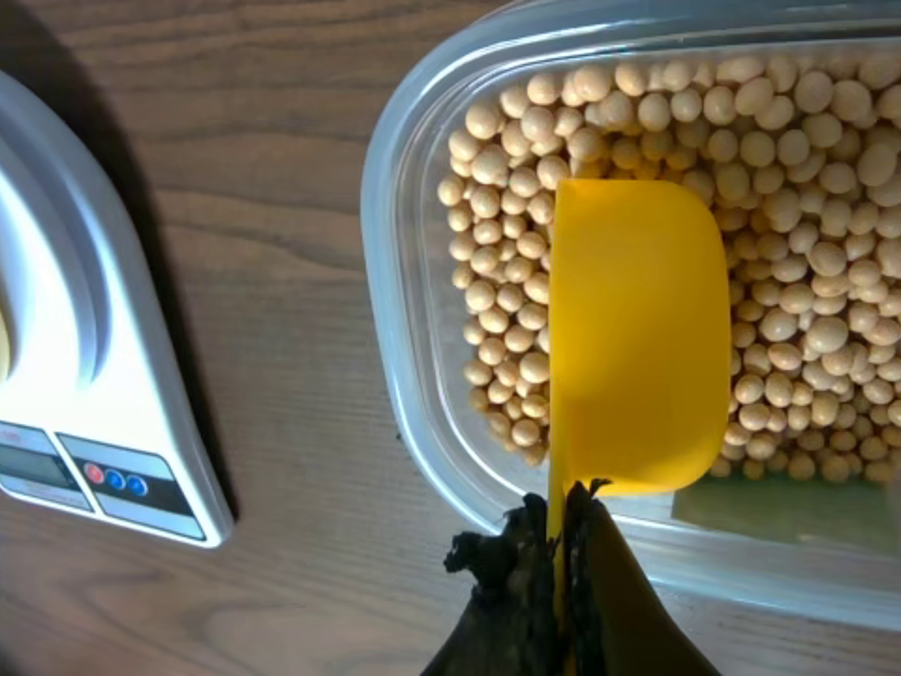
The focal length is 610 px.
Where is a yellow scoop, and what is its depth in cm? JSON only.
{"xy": [641, 290], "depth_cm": 10.6}
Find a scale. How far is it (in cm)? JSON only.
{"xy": [81, 438], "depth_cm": 27.6}
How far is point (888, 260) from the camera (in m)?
0.115
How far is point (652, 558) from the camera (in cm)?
13.8
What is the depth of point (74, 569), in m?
0.372
